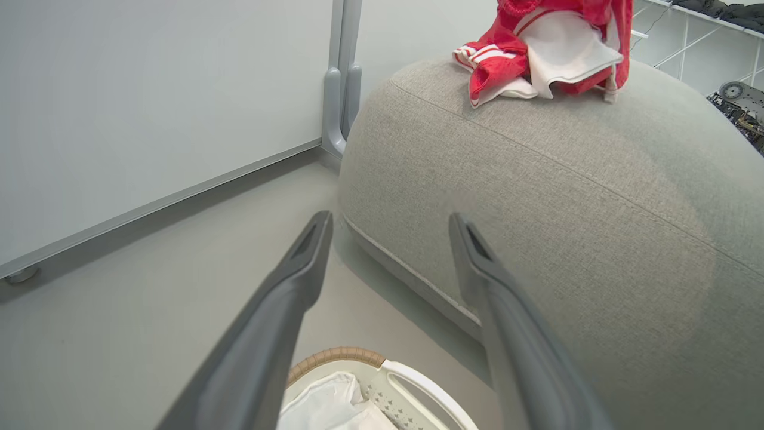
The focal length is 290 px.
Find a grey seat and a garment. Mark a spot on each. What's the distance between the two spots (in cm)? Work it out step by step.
Grey seat: at (609, 193), depth ≈ 25.5 cm
Garment: at (497, 55), depth ≈ 29.1 cm
Offset across the image ≈ 16.5 cm
Depth offset = 29.1 − 25.5 = 3.6 cm
Distance = √(offset across the image² + depth offset²) = √(16.5² + 3.6²) = 16.9 cm
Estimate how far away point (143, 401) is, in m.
0.322
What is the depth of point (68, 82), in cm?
29.9
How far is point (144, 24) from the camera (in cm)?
32.8
